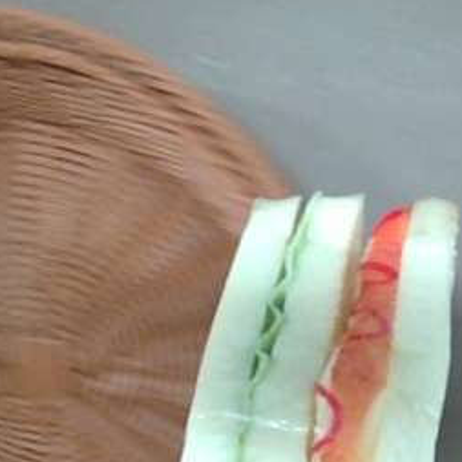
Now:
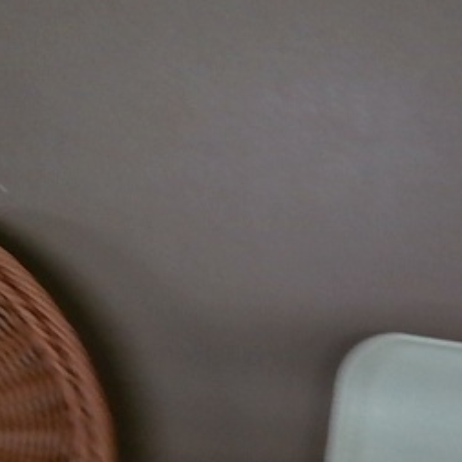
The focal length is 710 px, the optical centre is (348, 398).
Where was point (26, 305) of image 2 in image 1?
hidden
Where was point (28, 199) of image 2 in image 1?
[248, 82]
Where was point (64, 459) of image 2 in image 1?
hidden
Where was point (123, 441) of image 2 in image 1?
hidden
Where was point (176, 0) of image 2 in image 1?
out of view
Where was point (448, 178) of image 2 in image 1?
out of view
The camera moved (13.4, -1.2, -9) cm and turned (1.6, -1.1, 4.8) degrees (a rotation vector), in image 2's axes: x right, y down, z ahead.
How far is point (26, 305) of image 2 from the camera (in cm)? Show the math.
In image 1: hidden, so can't triangulate
Depth by eye ≈ 35.8 cm
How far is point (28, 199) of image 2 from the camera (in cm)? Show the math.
In image 1: (248, 82)
Lens distortion: small
With the camera's turn undone = (248, 82) rotated by (-1.6, 1.1, -4.8) degrees = (238, 115)
Parallax in x = 238 - 28 = 210 px
Pixels from centre = 238 - 348 = -110 px
Depth = (focal length * move right - pixels from centre * move ahead) / parallax = (710 * 13.4 - (-110) * (-9)) / 210 = (9514 - 990) / 210 = 8524 / 210 = 40.6 cm
